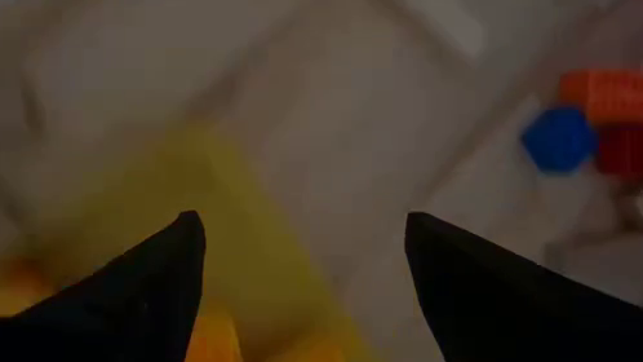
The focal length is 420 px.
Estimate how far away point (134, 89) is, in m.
0.210
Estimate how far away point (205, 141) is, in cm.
22.1
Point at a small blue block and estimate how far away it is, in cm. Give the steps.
Position in the image: (559, 138)
Opposite edges: (532, 159), (588, 121)
Apparent span = sqrt((588 - 532)^2 + (159 - 121)^2) = 68 px
Real span ≈ 4.1 cm
Depth = focal length * real span / apparent span = 420 * 4.1 / 68 = 25.3 cm
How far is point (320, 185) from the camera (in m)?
0.239
